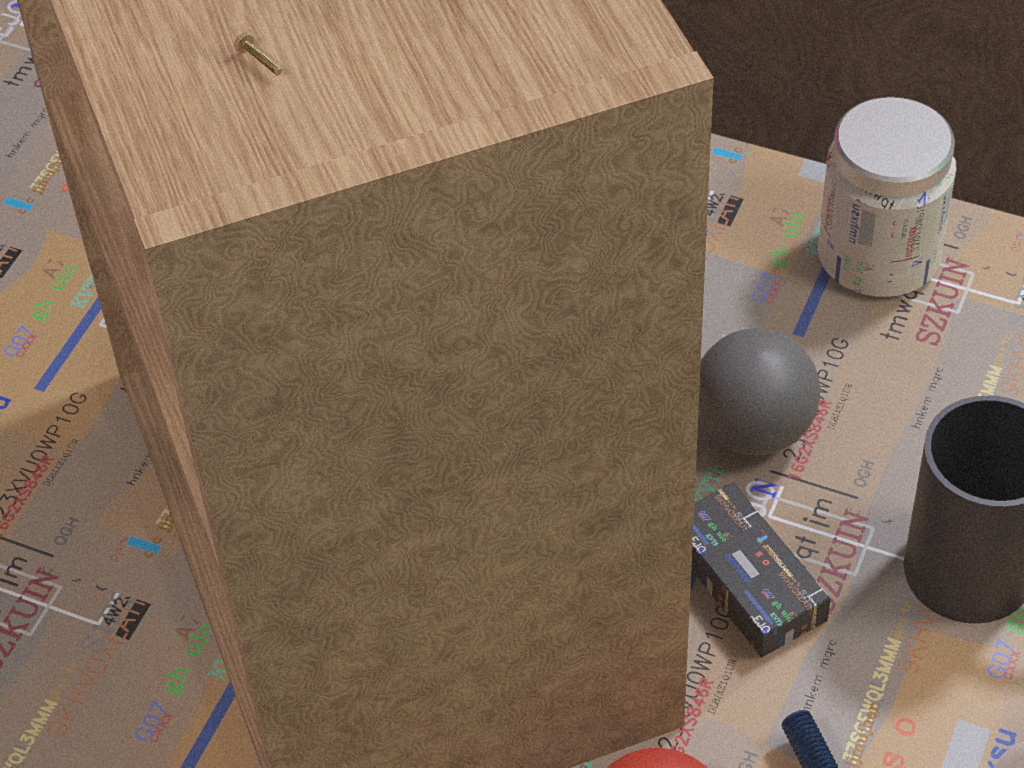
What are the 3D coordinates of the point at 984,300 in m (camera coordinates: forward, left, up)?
(1.263, -0.264, 0.047)

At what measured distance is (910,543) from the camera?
1.129 m

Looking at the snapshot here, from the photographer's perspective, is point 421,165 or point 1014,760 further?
point 1014,760

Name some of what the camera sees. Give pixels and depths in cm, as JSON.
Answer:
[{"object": "box", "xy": [753, 572], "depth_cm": 112.9}, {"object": "bolt", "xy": [248, 46], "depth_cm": 77.5}]

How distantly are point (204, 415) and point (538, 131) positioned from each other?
157 millimetres

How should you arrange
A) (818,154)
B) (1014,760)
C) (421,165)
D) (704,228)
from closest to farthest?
(421,165), (704,228), (1014,760), (818,154)

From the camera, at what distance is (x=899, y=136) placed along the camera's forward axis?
3.970 ft

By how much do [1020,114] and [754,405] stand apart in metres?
0.627

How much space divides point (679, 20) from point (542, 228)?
99.9cm

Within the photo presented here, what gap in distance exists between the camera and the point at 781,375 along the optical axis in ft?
3.789

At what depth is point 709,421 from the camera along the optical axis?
46.11 inches

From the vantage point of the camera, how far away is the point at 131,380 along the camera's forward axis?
1.231 meters

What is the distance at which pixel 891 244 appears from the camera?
48.25 inches

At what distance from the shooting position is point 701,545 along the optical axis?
1140 millimetres

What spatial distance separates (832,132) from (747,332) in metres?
0.640

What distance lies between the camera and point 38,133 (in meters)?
1.373

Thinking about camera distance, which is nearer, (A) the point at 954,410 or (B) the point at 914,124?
(A) the point at 954,410

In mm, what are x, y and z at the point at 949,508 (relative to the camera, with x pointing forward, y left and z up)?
(1069, -207, -59)
